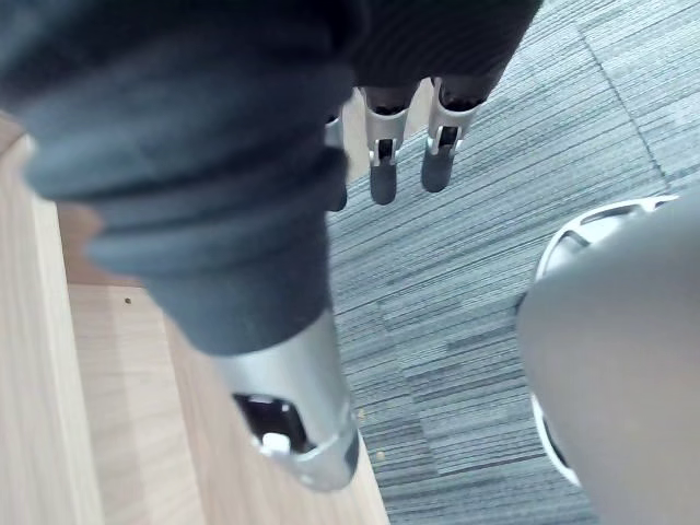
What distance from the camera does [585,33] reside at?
0.525m

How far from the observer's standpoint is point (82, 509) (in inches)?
9.42

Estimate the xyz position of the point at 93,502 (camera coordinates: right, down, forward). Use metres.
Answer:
(-0.182, 0.169, 0.244)

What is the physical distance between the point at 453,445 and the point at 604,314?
0.535m

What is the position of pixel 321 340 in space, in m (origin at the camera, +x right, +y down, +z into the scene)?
(-0.004, 0.013, 0.065)

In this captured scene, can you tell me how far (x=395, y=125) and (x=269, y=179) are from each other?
0.390 feet

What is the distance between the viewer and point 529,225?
547 mm

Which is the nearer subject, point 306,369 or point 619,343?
point 306,369

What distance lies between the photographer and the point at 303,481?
8.0 centimetres

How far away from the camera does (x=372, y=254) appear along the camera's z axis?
660 millimetres

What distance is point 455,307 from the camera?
587 mm

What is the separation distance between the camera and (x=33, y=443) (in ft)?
0.861

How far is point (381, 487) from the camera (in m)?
0.614

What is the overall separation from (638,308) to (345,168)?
0.115 metres

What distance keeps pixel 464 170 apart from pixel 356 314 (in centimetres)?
33.5

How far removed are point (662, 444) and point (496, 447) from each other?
513mm

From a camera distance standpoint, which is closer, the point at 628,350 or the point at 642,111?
the point at 628,350

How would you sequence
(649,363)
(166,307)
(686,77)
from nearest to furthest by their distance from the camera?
1. (166,307)
2. (649,363)
3. (686,77)

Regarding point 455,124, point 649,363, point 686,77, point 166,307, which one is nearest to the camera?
point 166,307

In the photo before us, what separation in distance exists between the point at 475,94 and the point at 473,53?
0.182 feet

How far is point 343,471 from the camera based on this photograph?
0.082 metres

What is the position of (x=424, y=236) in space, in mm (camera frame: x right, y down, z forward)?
(158, -71, 619)
